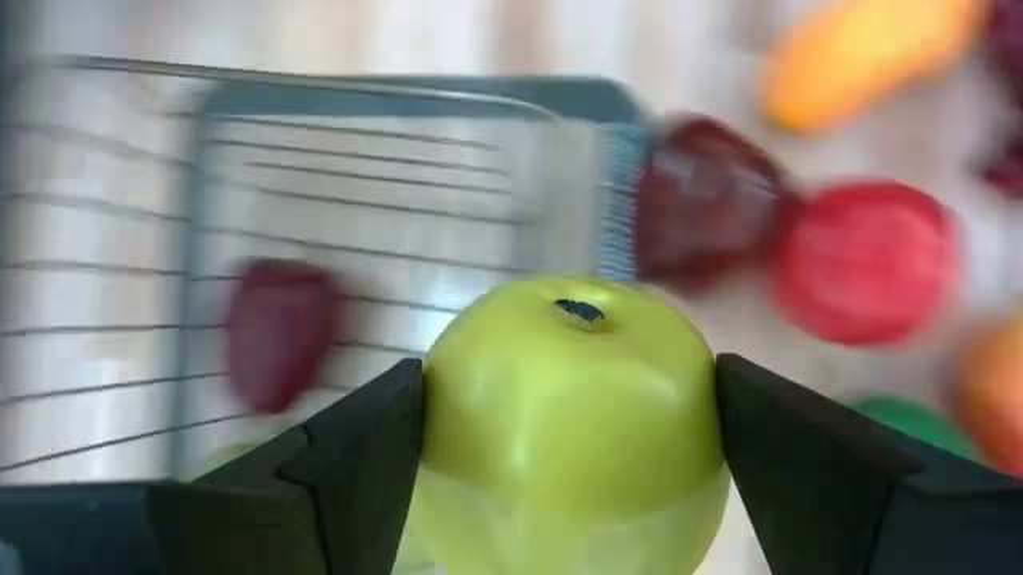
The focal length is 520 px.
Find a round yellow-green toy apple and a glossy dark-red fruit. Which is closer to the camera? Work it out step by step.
Round yellow-green toy apple: pixel (573, 479), depth ~ 8.7 cm
Glossy dark-red fruit: pixel (285, 302), depth ~ 26.0 cm
Comparison: 8.7 < 26.0
Closer to the camera: round yellow-green toy apple
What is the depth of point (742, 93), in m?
0.292
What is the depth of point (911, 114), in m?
0.281
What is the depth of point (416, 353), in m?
0.310
